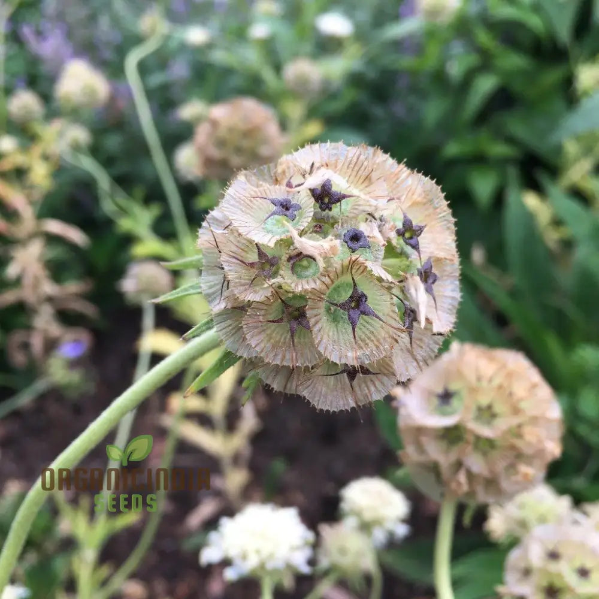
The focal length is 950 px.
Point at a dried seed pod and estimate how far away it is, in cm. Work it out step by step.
Pixel: (331, 273)
Endpoints: (238, 174), (421, 366)
Size in the image = sqrt((421 - 238)^2 + (366 - 174)^2) = 265 px
Physical size ≈ 4.7 cm
Depth = focal length * physical size / size in the image = 950 * 4.7 / 265 = 16.8 cm
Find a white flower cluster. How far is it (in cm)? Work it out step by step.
Pixel: (260, 542)
Endpoints: (202, 550), (313, 540)
Size in the image = sqrt((313 - 202)^2 + (550 - 540)^2) = 111 px
Physical size ≈ 2.9 cm
Depth = focal length * physical size / size in the image = 950 * 2.9 / 111 = 24.8 cm
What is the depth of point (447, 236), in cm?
18.0
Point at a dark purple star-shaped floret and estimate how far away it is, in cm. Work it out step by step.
Pixel: (356, 307)
Endpoints: (351, 276), (356, 342)
Size in the image = sqrt((356 - 351)^2 + (342 - 276)^2) = 66 px
Physical size ≈ 1.2 cm
Depth = focal length * physical size / size in the image = 950 * 1.2 / 66 = 17.3 cm
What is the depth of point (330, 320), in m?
0.167
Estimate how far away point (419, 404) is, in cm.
22.1
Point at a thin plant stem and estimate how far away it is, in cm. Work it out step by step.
Pixel: (155, 139)
Endpoints: (133, 48), (185, 254)
Size in the image = sqrt((185 - 133)^2 + (254 - 48)^2) = 212 px
Physical size ≈ 8.2 cm
Depth = focal length * physical size / size in the image = 950 * 8.2 / 212 = 36.7 cm
